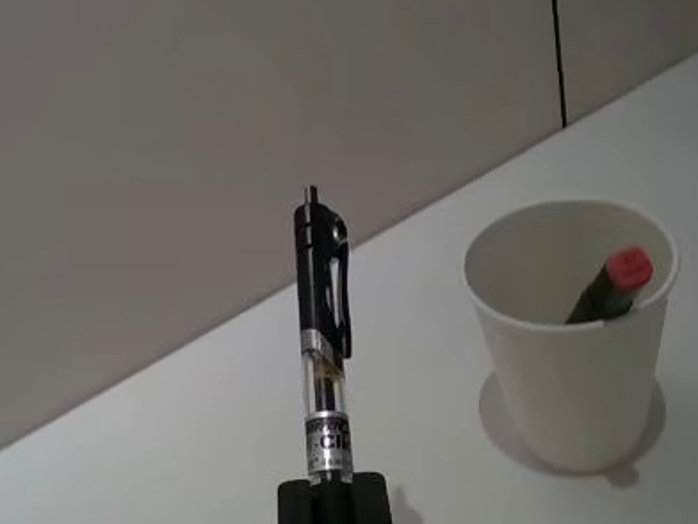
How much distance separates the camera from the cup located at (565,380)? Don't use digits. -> thirty-one centimetres
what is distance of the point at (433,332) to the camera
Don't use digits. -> forty-four centimetres
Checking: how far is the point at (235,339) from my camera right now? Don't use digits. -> forty-nine centimetres
